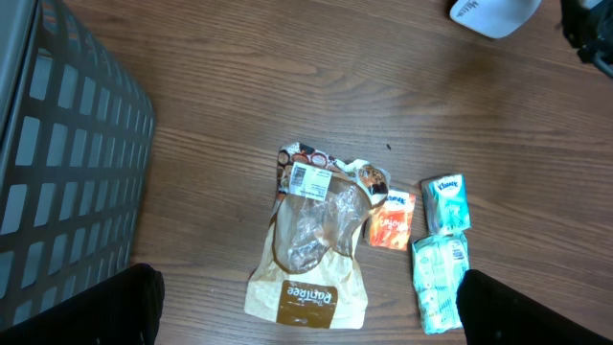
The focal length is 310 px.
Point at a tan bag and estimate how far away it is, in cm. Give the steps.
Pixel: (305, 287)
Edges: (300, 325), (338, 160)
Size in the image = √((338 − 300)² + (325 − 160)²) = 169 px
Actual size ≈ 21.1 cm
Depth = focal length × actual size ÷ size in the image = 310 × 21.1 ÷ 169 = 38.7 cm
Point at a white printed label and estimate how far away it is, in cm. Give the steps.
Pixel: (309, 180)
Edges: (290, 176), (328, 186)
Size in the image = √((328 − 290)² + (186 − 176)²) = 39 px
Actual size ≈ 4.8 cm
Depth = focal length × actual size ÷ size in the image = 310 × 4.8 ÷ 39 = 38.2 cm
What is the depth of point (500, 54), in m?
0.439
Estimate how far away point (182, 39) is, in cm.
39.9
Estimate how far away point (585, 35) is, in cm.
27.0
